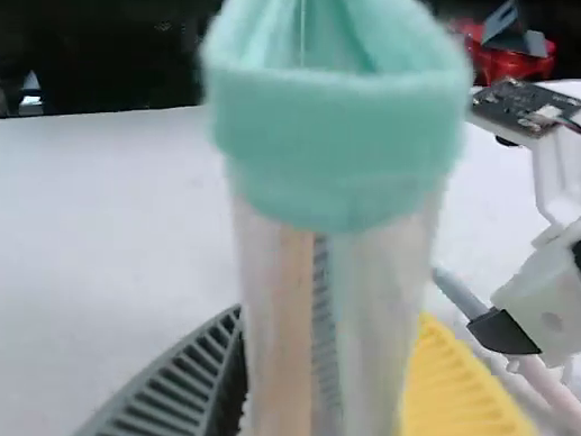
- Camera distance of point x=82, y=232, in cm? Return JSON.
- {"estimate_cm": 36.2}
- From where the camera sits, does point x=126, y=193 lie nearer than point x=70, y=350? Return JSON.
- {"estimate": false}
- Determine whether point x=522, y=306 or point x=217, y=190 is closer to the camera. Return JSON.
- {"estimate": "point x=522, y=306"}
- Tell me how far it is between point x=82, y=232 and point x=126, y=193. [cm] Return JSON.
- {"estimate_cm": 5.0}
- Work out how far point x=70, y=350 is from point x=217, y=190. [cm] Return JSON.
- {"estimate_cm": 16.6}
